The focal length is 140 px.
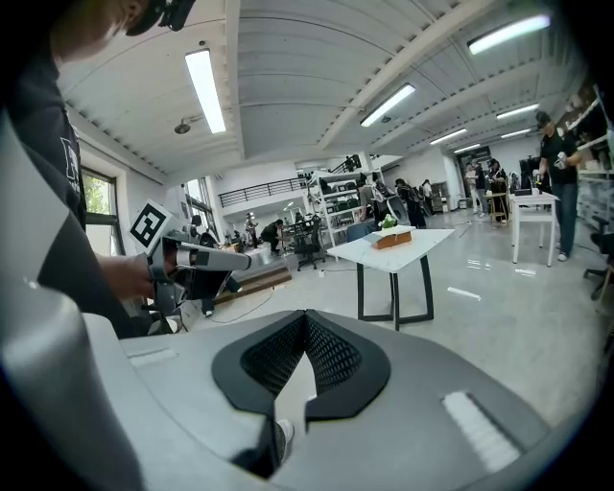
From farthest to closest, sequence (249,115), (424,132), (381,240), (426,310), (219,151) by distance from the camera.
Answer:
1. (424,132)
2. (219,151)
3. (249,115)
4. (426,310)
5. (381,240)

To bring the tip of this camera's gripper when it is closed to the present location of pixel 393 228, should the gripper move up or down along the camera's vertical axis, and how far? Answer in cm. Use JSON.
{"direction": "up", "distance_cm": 13.4}

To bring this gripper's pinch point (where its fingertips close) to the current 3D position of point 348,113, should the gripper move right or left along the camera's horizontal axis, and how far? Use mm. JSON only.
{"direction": "right", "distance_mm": 760}

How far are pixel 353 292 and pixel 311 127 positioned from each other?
3.17 metres

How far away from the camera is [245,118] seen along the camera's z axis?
5.878ft

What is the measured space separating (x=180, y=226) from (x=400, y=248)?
950 millimetres

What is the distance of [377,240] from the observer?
796mm

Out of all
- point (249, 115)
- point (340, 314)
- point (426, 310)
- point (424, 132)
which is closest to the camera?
point (426, 310)

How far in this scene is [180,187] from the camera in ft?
10.48

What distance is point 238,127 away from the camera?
172.6 centimetres

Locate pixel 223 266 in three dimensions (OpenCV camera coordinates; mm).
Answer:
(-121, 37, 190)

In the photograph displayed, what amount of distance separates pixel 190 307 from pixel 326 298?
7.065ft

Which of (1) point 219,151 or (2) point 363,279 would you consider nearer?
(2) point 363,279

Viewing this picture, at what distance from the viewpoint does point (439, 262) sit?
1674 millimetres

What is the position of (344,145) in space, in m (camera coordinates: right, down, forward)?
(1.064, -2.691, 3.607)

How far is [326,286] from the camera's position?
2.12m

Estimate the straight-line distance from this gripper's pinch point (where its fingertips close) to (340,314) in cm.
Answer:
154.8

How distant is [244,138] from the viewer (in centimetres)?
228.5

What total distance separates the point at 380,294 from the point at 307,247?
75.21 inches

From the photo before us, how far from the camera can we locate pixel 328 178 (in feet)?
10.24

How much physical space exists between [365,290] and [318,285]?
0.76m

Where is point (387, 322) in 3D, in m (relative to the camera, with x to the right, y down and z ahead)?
(0.708, 0.732, 1.090)

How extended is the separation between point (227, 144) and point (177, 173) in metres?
1.35

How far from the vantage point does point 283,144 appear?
9.684 feet

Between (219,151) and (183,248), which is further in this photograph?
(219,151)

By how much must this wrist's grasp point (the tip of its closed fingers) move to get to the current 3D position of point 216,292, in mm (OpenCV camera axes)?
(-150, 37, 113)

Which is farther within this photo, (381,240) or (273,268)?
(273,268)
